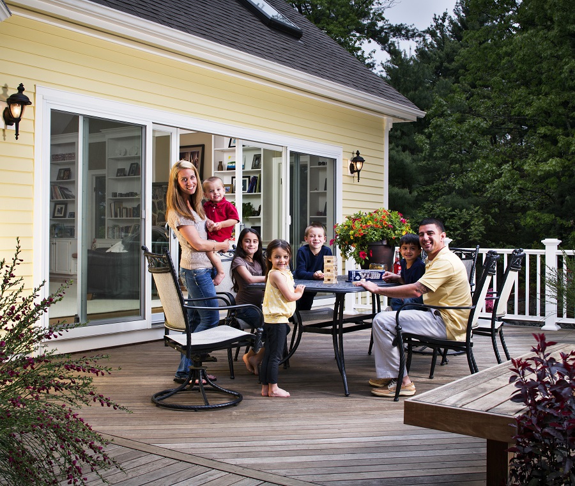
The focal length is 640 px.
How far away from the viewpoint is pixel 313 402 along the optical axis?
413cm

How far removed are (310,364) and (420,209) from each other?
11.6 m

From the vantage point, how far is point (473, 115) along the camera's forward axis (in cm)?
1577

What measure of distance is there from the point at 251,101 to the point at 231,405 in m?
4.54

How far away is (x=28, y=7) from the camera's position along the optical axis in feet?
17.4

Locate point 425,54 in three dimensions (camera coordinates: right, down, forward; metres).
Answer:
(4.27, -5.83, 19.81)

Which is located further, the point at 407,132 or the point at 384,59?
the point at 384,59

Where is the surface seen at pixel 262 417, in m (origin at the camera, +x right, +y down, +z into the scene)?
(-0.15, 1.03, 3.77)

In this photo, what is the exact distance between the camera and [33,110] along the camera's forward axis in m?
5.50

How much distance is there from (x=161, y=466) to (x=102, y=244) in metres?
3.51

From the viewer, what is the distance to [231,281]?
216 inches

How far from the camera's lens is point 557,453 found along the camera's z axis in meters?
1.89

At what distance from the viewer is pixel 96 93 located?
598 cm

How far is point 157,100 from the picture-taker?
21.5 ft

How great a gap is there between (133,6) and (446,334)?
14.0ft

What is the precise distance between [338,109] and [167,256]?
584 centimetres

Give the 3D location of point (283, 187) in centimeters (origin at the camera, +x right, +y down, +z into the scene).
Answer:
(-5, -73, 844)

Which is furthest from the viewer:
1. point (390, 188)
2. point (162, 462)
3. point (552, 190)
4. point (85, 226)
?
point (390, 188)

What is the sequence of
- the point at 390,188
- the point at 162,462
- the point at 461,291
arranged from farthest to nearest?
the point at 390,188, the point at 461,291, the point at 162,462

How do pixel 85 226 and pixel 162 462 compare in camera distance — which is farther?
pixel 85 226

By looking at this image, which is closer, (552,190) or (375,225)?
(375,225)

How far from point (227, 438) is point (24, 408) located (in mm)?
1558

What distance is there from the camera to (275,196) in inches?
345
